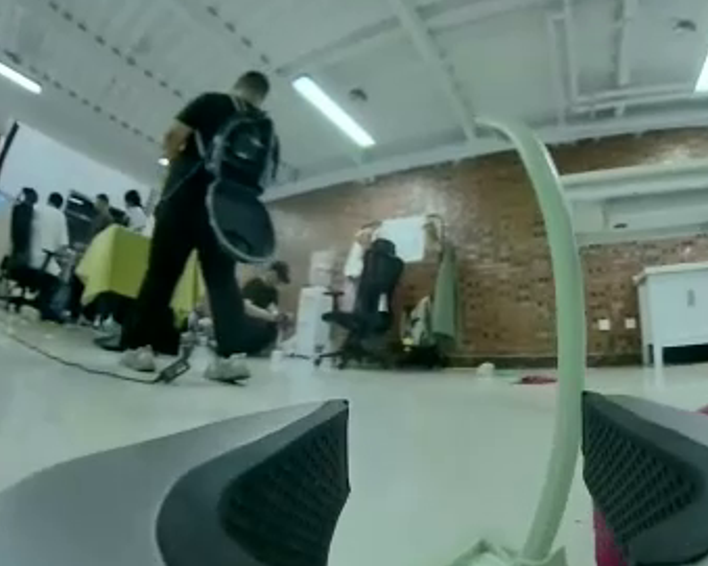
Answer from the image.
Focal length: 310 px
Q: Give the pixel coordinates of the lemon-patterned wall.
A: Not in the image.
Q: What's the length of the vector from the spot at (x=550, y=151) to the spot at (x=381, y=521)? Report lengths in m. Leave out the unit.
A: 3.68
